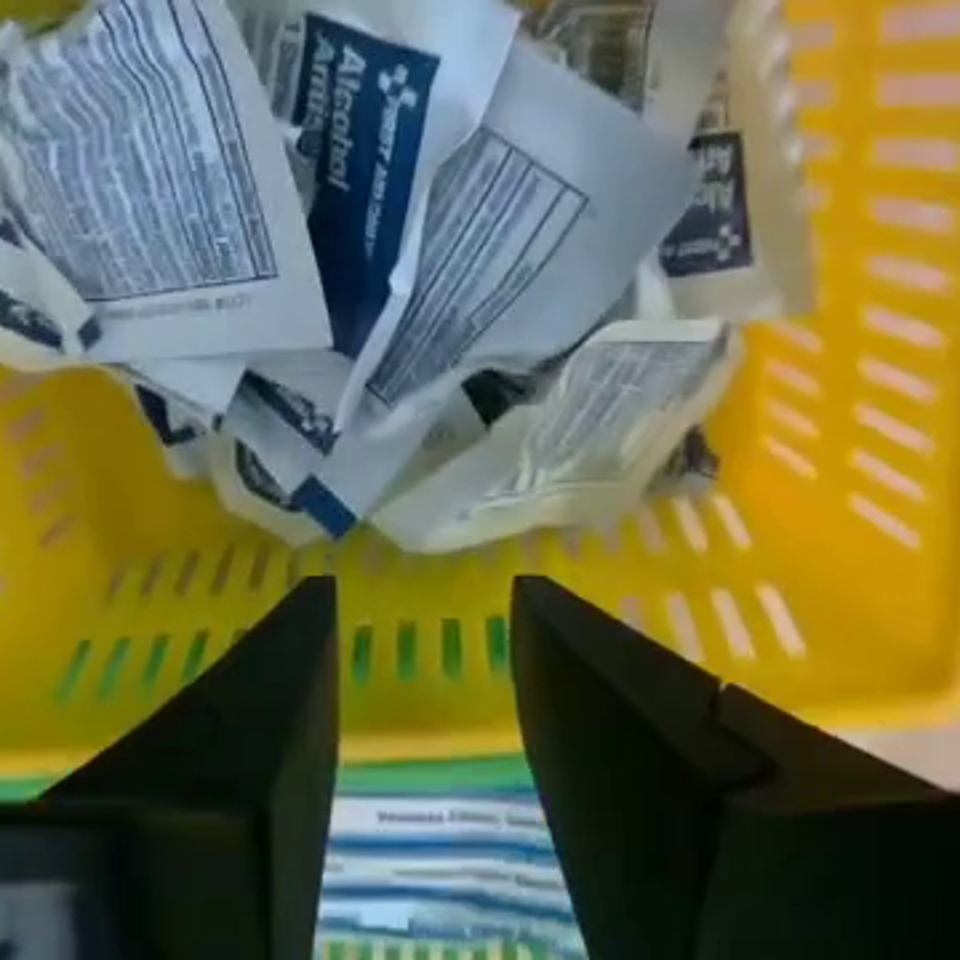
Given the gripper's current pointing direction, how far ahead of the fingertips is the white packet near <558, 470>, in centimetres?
2.9 centimetres
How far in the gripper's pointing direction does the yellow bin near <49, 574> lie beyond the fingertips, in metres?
0.045 metres
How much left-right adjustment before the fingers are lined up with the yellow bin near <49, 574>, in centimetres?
6.8 centimetres left
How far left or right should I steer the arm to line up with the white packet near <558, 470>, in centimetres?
1.9 centimetres right
